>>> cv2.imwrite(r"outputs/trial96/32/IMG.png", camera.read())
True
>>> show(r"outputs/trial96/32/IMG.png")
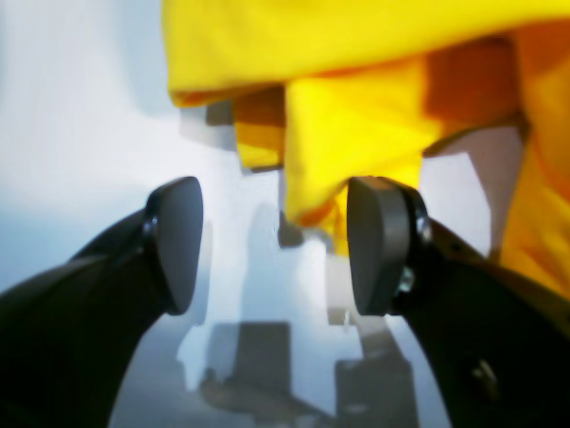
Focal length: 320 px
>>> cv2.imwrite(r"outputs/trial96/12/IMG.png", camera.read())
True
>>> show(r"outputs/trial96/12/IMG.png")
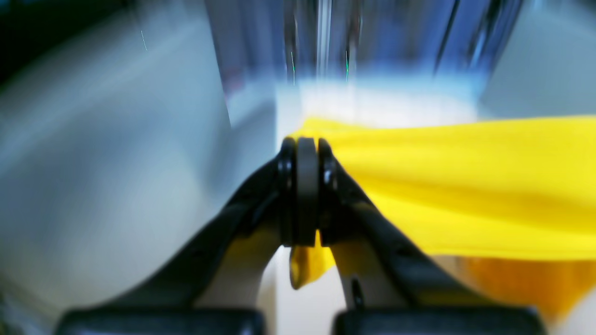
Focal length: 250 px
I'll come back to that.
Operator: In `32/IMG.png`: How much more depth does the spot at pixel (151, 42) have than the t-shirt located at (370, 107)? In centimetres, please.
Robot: 3.1 centimetres
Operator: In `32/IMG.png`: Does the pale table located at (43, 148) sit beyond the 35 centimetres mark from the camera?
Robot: no
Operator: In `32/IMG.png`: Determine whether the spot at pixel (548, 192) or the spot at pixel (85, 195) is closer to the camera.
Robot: the spot at pixel (548, 192)
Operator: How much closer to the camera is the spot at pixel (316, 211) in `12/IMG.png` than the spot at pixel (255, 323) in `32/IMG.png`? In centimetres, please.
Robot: 5.0 centimetres
